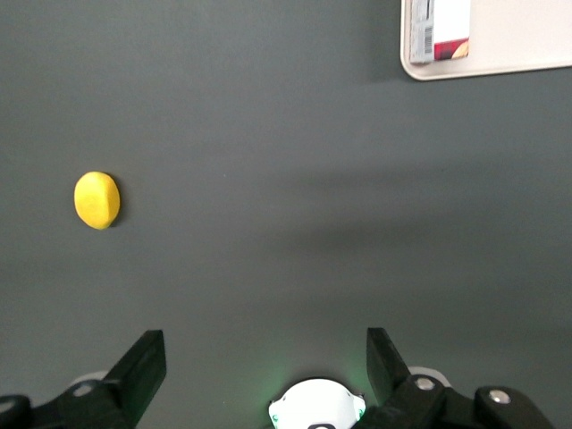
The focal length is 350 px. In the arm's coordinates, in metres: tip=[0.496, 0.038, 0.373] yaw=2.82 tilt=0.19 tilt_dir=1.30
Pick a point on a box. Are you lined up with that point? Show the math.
Box: pixel (447, 31)
Going straight down, the gripper lands at: (275, 167)
Gap right in the image ≈ 0.204 m
Gap up in the image ≈ 0.169 m
Image right, in the arm's axes = (cos(yaw), sin(yaw)) = (cos(2.82), sin(2.82)) = (-0.949, 0.316)
Image up, in the arm's axes = (-sin(yaw), cos(yaw)) = (-0.316, -0.949)
Move = gap right · image right + gap up · image up = 0.204 · (-0.949, 0.316) + 0.169 · (-0.316, -0.949) = (-0.247, -0.096) m
Goal = tip + move = (0.496, 0.038) + (-0.247, -0.096) = (0.249, -0.058) m
Length of the move = √((-0.247)² + (-0.096)²) = 0.265 m
Lined up (within 0.02 m)? 0.265 ≥ 0.02, so no
